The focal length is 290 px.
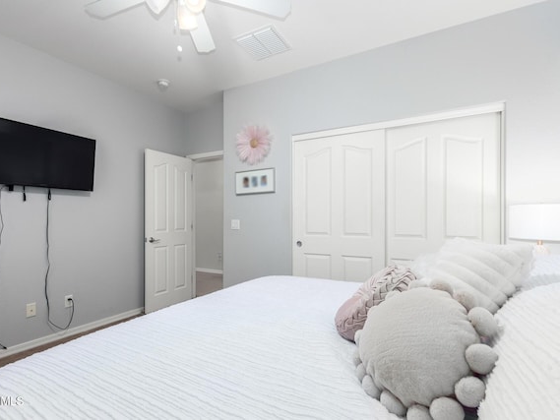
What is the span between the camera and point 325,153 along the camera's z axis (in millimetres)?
2913

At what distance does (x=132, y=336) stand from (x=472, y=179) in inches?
101

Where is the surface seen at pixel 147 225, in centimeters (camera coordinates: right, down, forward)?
(-160, 19, 340)

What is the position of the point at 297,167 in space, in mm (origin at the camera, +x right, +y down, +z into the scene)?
(179, -442, 3027)

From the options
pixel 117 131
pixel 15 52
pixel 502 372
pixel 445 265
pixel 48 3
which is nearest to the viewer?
pixel 502 372

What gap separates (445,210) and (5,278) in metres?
3.71

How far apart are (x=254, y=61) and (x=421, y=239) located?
2273 millimetres

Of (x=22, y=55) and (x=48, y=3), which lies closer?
(x=48, y=3)

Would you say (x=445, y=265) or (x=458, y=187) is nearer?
(x=445, y=265)

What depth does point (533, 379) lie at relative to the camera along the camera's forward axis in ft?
1.49

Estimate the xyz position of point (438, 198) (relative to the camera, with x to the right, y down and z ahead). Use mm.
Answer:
(1315, -99, 2464)

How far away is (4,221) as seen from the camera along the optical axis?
2327 millimetres

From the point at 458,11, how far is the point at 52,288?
416 centimetres

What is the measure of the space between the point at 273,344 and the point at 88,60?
3195 millimetres

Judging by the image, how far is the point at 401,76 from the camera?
2579 millimetres

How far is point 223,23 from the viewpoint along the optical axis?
2.24 metres

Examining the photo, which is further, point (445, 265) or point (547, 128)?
point (547, 128)

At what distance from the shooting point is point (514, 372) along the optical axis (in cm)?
50

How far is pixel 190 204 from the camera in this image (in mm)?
4045

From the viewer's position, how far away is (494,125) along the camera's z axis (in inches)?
91.8

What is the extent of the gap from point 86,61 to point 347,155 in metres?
2.72

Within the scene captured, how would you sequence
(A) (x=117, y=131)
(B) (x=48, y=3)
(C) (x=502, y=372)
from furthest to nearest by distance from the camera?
(A) (x=117, y=131) > (B) (x=48, y=3) > (C) (x=502, y=372)

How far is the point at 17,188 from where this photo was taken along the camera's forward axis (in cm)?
241
